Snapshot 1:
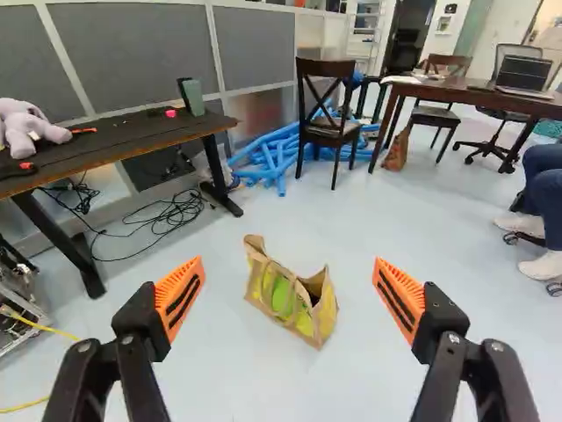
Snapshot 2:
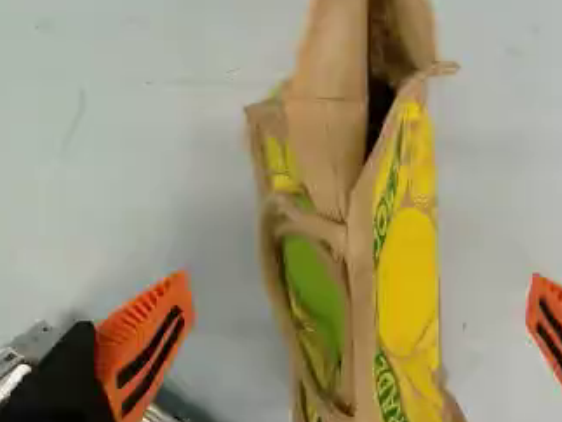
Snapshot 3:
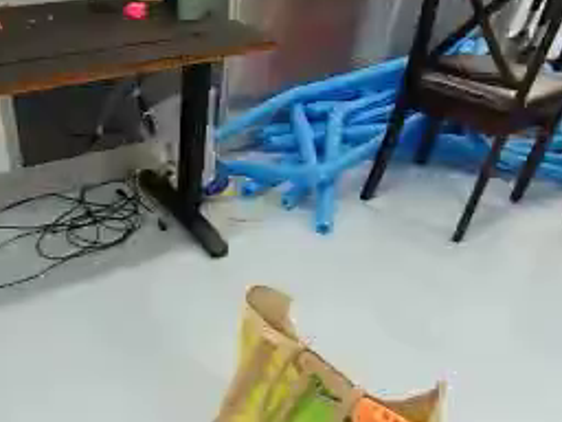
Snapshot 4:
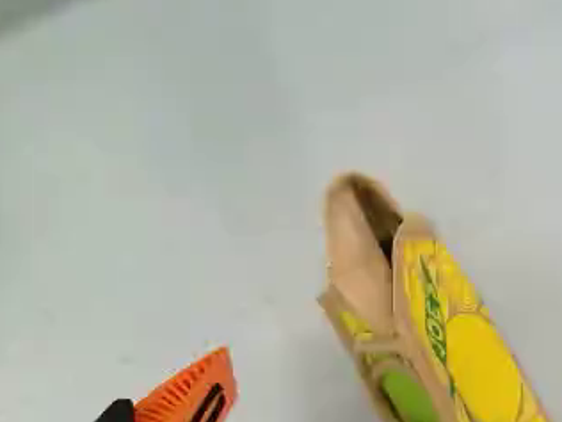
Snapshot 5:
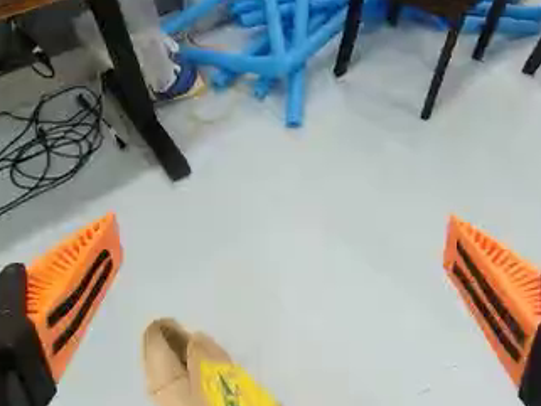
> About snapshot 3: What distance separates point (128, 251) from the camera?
Point (128, 251) sits 165.7cm from the camera.
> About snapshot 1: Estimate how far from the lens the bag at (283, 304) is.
The depth of the bag at (283, 304) is 93.5cm.
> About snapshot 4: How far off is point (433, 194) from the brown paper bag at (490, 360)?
The brown paper bag at (490, 360) and point (433, 194) are 28.2cm apart.
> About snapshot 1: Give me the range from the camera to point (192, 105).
Along the camera's viewing axis, point (192, 105) is 119.8cm out.
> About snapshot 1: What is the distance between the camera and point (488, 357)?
The distance between the camera and point (488, 357) comes out to 9.7cm.
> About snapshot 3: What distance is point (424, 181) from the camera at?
Point (424, 181) appears at a camera distance of 233.2cm.
